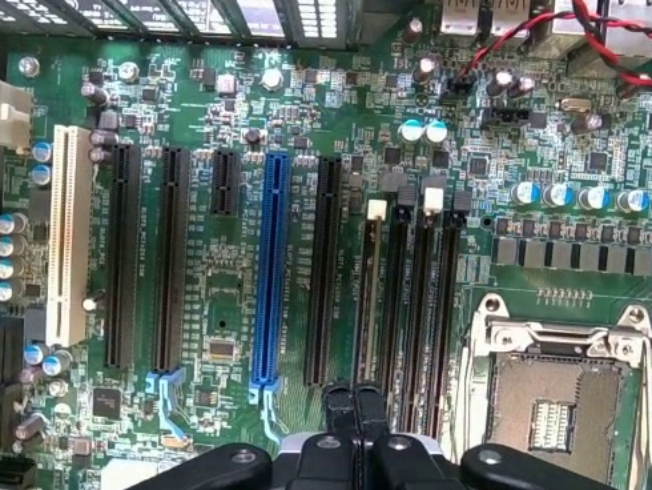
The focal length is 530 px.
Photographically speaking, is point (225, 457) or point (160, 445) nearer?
point (225, 457)

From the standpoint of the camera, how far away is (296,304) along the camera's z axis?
0.695ft

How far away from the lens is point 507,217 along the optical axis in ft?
0.681

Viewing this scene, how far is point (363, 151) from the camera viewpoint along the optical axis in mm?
208

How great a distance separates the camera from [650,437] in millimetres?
204

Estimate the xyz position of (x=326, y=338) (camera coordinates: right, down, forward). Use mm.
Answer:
(0, 37, 207)

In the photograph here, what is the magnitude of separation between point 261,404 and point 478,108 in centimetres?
14.6

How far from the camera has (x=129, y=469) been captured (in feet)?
0.691

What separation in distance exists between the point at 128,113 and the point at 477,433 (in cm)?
19.0

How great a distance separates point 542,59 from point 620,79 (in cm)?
3.1

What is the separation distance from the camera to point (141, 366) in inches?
8.45

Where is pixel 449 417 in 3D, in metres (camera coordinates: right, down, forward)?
(0.049, 0.069, 0.210)

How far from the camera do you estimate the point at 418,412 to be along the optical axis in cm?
21.0

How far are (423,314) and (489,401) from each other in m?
0.044

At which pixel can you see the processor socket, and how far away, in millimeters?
(556, 405), 210 millimeters

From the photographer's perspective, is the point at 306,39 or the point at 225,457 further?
the point at 306,39

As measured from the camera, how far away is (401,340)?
20.9 cm
